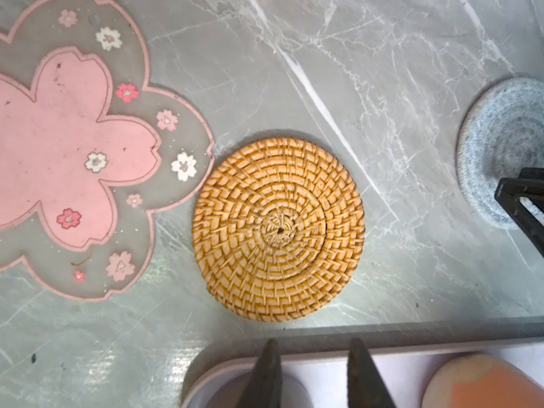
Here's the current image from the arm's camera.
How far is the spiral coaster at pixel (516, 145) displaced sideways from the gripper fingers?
right: 15.4 cm

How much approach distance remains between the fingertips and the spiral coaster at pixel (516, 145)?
17.0 cm

